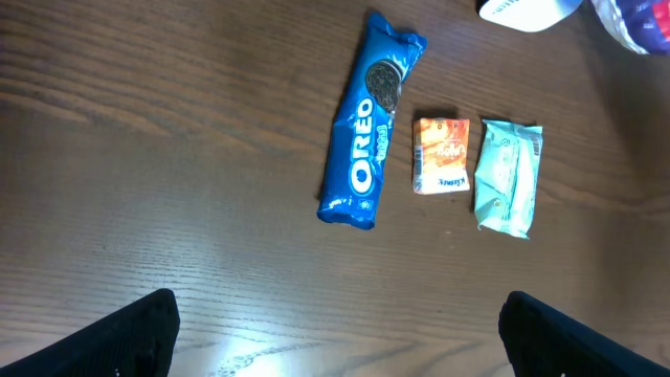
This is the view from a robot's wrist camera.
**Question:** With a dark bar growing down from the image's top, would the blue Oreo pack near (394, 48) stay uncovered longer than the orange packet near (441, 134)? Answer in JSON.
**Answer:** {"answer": "no"}

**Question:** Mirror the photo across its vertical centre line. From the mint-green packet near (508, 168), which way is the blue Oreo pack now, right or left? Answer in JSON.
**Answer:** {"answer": "right"}

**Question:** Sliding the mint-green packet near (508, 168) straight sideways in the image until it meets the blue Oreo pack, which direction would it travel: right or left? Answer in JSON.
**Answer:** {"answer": "left"}

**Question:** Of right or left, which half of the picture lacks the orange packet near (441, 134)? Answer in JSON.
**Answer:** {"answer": "left"}

